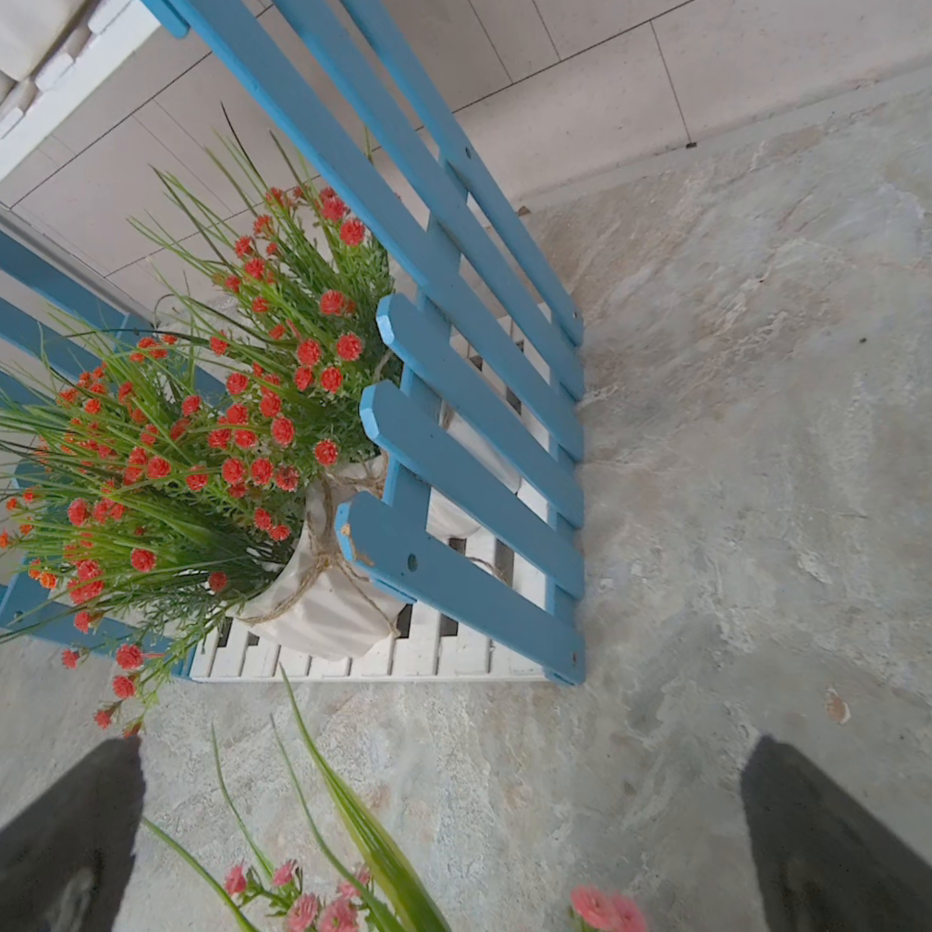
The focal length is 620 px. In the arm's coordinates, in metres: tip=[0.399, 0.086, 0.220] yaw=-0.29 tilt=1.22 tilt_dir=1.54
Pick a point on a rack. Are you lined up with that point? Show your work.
Rack: at (473, 423)
Where the gripper would land if it went straight down: (757, 872)
Offset right in the image ≈ -0.051 m
Offset up in the image ≈ 0.143 m
Image right, in the arm's axes = (cos(yaw), sin(yaw)) = (cos(-0.29), sin(-0.29)) = (0.958, -0.286)
Image up, in the arm's axes = (-sin(yaw), cos(yaw)) = (0.286, 0.958)
Move = offset right × image right + offset up × image up = -0.051 × (0.958, -0.286) + 0.143 × (0.286, 0.958) = (-0.008, 0.152) m
Goal = tip + move = (0.399, 0.086) + (-0.008, 0.152) = (0.391, 0.238) m
Length of the move = √((-0.008)² + 0.152²) = 0.152 m
Lined up (within 0.02 m)? 0.152 ≥ 0.02, so no
